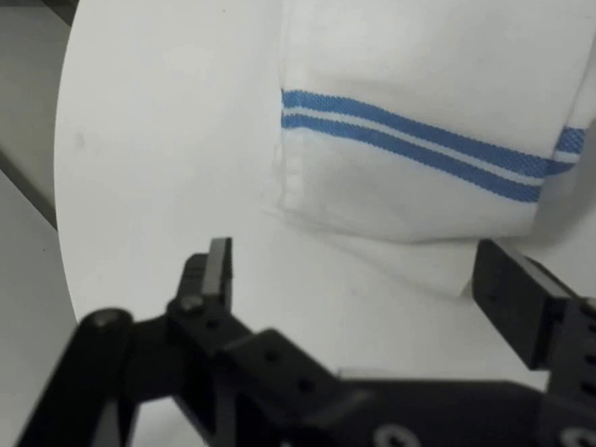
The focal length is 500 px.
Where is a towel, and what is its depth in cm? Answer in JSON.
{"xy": [435, 59], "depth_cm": 22.9}
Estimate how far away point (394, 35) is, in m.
0.24
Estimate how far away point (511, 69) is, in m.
0.21
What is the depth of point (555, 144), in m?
0.20
